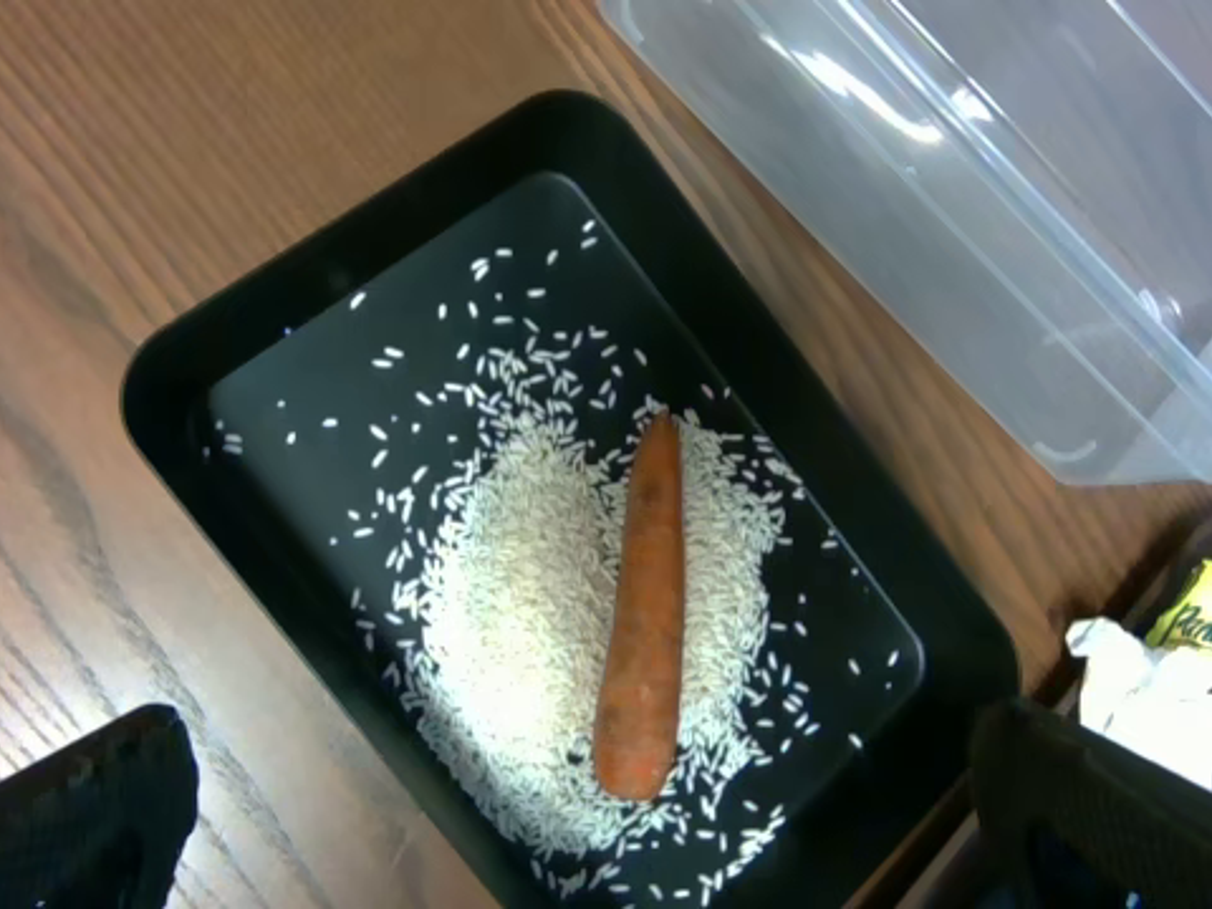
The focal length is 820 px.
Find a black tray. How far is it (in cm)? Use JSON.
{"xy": [556, 167], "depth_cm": 30.4}
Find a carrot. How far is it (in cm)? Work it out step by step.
Position in the image: (640, 693)
Endpoints: (628, 796), (670, 417)
Apparent size = √((670 - 628)² + (796 - 417)²) = 381 px
Physical size ≈ 12.9 cm
Depth = focal length × physical size / apparent size = 820 × 12.9 / 381 = 27.8 cm
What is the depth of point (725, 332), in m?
0.300
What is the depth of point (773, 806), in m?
0.299
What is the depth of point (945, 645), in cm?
31.0
